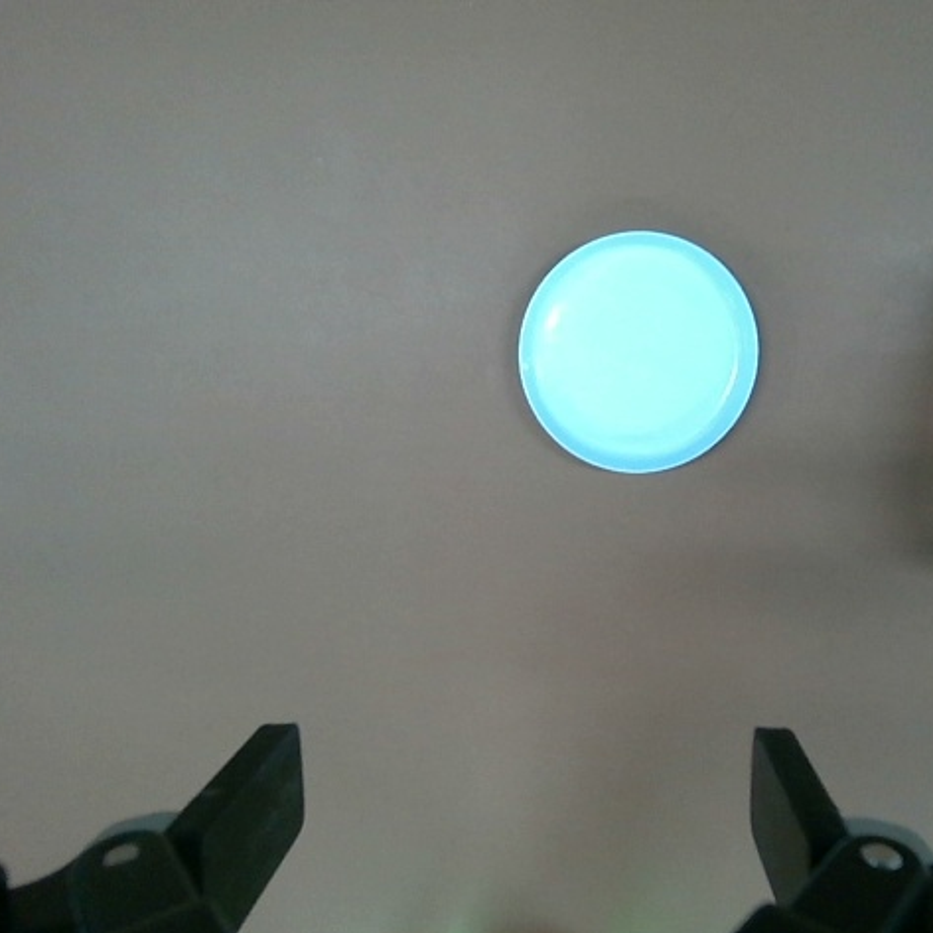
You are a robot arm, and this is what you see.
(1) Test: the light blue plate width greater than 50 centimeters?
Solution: nope
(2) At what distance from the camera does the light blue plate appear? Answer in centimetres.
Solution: Estimated at 59.9 centimeters.
